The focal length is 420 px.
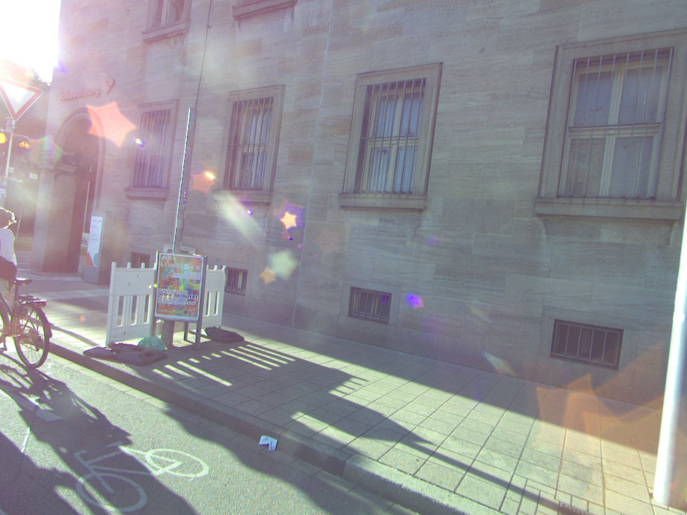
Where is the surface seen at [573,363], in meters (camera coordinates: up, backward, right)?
(-1.42, -5.97, 3.20)

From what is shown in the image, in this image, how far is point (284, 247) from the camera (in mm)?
8595

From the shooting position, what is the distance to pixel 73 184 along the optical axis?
13914 mm

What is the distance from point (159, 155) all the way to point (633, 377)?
1097 centimetres

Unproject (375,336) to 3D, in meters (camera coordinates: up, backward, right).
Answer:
(-1.33, -7.43, 0.56)

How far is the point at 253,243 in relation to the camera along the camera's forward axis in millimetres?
9028

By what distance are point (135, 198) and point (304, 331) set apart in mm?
6269

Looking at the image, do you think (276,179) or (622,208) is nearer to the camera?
(622,208)

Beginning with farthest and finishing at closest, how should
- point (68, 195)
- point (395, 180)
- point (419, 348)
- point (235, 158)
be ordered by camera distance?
point (68, 195), point (235, 158), point (395, 180), point (419, 348)

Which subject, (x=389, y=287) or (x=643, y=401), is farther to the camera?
(x=389, y=287)

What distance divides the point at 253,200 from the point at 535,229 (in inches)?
215

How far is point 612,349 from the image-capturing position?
5873 millimetres

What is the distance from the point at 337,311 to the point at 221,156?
450 centimetres

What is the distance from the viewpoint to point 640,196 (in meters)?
5.79

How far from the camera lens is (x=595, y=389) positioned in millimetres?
5764

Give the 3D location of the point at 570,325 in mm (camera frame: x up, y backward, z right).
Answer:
(-935, -6063, 3213)

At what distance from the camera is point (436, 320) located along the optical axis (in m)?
6.94

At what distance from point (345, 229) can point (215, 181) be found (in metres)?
3.68

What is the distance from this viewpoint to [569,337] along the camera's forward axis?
610 cm

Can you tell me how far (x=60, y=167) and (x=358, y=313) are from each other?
11.5 m

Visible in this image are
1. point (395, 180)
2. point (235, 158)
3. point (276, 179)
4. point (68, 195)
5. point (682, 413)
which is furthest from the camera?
point (68, 195)

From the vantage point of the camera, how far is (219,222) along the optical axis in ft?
31.4

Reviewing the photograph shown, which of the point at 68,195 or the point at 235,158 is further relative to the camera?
the point at 68,195
